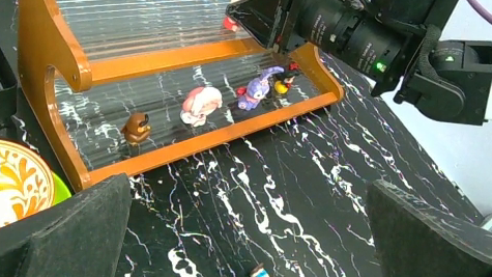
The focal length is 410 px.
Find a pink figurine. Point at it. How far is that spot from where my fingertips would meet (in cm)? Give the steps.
Where the fingertips would meet: at (250, 188), depth ≈ 14.9 cm
Pink figurine: at (204, 100), depth ≈ 52.7 cm
Ahead = object depth - fingertip depth = 52.7 - 14.9 = 37.8 cm
Right of the fingertips ≈ -6.4 cm
Down from the fingertips ≈ -6.5 cm
Straight-line distance = √(ahead² + right² + down²) = √(37.8² + (-6.4)² + (-6.5)²) = 38.9 cm
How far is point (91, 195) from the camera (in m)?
0.12
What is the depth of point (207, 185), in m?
0.55
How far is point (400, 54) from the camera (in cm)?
37.9
